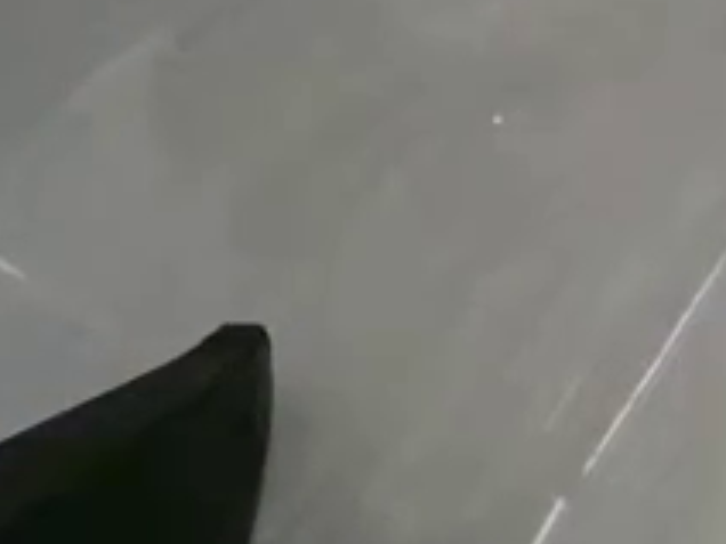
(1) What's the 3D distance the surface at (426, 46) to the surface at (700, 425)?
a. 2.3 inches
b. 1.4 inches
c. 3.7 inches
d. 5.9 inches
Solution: a. 2.3 inches
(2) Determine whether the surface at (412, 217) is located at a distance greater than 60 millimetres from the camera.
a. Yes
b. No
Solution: a. Yes
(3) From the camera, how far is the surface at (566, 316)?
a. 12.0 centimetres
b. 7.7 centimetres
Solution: a. 12.0 centimetres
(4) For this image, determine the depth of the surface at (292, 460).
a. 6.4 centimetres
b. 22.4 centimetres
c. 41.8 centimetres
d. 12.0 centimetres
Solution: d. 12.0 centimetres
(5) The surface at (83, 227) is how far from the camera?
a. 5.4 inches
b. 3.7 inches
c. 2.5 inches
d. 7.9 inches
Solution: a. 5.4 inches
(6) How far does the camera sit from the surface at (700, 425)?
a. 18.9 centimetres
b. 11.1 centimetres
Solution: b. 11.1 centimetres
